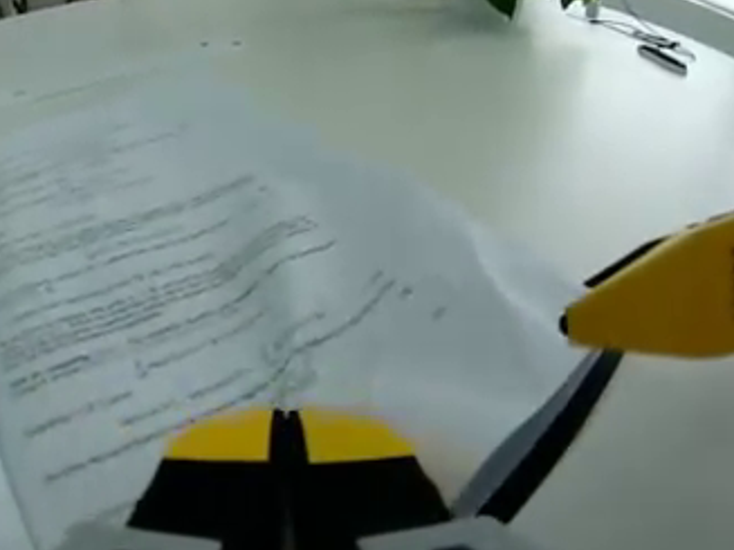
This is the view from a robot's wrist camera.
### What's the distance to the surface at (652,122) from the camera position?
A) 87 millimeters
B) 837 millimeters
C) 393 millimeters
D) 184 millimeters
C) 393 millimeters

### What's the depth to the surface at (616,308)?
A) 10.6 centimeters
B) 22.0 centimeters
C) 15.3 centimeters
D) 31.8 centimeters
A) 10.6 centimeters

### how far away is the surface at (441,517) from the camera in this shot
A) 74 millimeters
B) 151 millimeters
A) 74 millimeters

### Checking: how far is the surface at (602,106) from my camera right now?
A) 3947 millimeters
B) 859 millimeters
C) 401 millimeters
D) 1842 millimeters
C) 401 millimeters

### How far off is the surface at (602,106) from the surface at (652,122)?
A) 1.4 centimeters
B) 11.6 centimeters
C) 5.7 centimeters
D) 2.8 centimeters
C) 5.7 centimeters

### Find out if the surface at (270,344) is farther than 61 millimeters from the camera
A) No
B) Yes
B) Yes

